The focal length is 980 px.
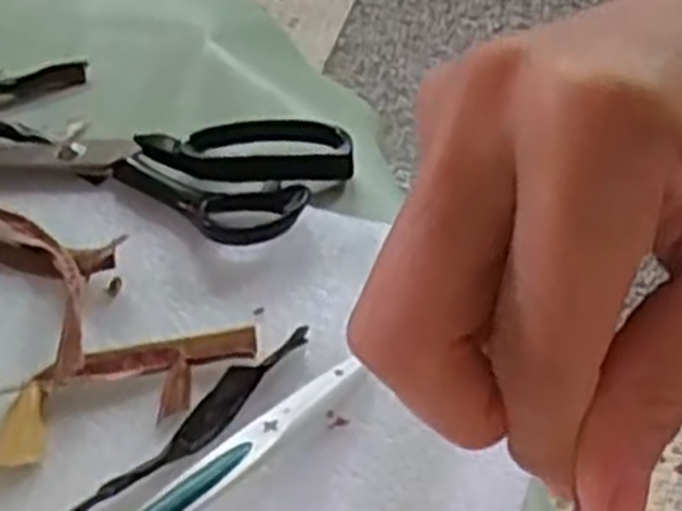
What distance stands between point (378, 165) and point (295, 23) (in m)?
1.39

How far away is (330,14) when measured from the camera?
1.76 m

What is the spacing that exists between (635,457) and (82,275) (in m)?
0.27

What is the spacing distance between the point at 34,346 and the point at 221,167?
0.372ft

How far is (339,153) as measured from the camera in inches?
16.91

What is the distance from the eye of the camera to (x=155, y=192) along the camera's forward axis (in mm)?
426

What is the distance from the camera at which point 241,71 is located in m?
0.50

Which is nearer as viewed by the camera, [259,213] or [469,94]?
[469,94]

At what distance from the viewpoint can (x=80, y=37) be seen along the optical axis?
0.54 metres

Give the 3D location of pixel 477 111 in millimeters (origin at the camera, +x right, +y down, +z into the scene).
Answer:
(22, -23, 158)

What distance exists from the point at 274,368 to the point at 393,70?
1.36 metres

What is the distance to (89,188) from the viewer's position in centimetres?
43.5

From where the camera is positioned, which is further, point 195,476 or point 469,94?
point 195,476

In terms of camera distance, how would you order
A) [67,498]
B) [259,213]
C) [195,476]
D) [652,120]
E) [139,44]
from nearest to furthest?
1. [652,120]
2. [195,476]
3. [67,498]
4. [259,213]
5. [139,44]

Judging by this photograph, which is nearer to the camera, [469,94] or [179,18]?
[469,94]

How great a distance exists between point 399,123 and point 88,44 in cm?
105.7

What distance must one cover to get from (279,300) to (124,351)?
0.193 ft

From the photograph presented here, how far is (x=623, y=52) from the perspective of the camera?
0.15m

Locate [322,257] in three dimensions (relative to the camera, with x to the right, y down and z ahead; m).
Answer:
(-0.007, 0.001, 0.391)

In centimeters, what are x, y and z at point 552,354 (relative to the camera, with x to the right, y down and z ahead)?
(3.4, 1.6, 15.2)

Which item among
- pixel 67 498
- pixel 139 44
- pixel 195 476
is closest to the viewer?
pixel 195 476

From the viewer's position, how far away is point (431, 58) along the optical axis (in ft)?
5.56

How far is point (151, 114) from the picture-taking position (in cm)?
48.1
